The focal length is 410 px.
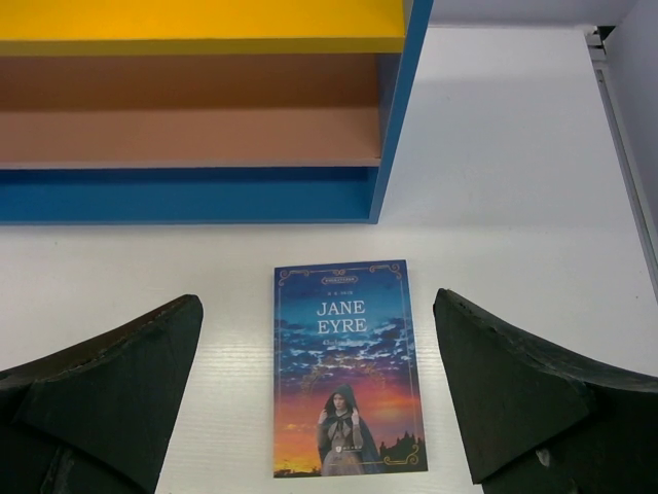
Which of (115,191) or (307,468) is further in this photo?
(115,191)

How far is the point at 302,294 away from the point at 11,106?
33.0 cm

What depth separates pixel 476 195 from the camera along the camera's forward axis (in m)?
0.502

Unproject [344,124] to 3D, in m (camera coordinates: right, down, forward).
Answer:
(0.013, -0.115, 0.373)

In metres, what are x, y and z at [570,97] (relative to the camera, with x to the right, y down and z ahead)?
(0.330, -0.210, 0.554)

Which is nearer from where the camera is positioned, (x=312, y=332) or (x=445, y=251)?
(x=312, y=332)

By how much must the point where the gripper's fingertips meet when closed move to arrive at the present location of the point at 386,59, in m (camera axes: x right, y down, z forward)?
(0.049, -0.172, 0.175)

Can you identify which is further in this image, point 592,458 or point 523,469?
point 523,469

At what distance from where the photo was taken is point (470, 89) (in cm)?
55.9

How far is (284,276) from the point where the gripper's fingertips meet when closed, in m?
0.297

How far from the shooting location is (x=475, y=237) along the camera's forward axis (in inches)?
19.02

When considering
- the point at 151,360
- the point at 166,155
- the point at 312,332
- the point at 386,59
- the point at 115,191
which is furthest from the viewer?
the point at 115,191

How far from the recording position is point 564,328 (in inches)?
17.51

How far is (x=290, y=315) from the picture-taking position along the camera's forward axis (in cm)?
42.7

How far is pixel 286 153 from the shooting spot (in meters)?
0.363

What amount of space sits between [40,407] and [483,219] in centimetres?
48.8

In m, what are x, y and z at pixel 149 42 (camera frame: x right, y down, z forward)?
(-0.110, -0.125, 0.244)

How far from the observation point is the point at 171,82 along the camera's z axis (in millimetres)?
385

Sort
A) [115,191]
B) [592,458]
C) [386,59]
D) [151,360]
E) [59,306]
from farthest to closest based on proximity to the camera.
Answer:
[115,191], [59,306], [386,59], [151,360], [592,458]

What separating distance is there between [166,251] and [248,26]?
0.308 meters

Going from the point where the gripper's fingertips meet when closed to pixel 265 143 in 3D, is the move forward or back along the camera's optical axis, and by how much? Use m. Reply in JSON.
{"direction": "forward", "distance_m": 0.217}

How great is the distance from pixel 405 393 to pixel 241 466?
177 mm

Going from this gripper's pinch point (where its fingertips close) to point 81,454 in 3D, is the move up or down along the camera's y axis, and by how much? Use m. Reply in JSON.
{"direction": "down", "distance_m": 0.021}

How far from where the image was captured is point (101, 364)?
0.085 meters

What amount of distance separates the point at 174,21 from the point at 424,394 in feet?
1.278

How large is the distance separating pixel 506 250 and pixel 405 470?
267mm

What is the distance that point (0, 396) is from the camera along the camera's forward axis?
0.061 m
